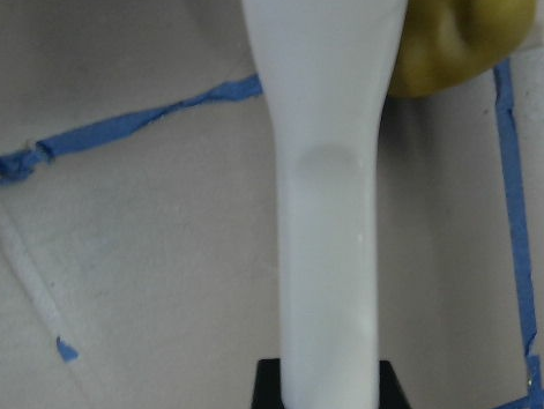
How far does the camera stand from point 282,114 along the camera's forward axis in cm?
13.7

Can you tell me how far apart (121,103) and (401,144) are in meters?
0.128

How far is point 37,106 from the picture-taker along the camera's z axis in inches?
8.79

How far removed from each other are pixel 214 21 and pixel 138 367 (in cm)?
17.6

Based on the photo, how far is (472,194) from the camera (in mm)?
269

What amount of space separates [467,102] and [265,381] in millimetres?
171

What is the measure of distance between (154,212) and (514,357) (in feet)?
0.744

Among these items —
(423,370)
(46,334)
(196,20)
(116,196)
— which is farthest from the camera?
(423,370)

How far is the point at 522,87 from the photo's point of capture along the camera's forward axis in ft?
0.822

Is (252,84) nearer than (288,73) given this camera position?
No

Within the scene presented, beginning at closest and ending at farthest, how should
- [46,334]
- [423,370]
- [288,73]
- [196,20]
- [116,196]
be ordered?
[288,73], [196,20], [116,196], [46,334], [423,370]

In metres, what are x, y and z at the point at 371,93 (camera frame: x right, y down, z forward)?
(0.025, -0.028, 0.134)

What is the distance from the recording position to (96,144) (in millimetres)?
233

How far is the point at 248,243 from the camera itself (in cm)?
26.1

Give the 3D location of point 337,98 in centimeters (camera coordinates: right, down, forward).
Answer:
(1.6, -2.6, 13.2)

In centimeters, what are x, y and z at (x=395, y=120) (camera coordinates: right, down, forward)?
(5.8, -3.9, 24.8)

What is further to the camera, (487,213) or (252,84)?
(487,213)

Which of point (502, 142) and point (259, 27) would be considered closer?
point (259, 27)

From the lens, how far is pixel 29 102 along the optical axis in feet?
0.729

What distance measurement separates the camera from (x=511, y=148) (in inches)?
10.30

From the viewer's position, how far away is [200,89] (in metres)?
0.230

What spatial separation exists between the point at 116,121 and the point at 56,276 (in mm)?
80

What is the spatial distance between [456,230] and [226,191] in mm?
122
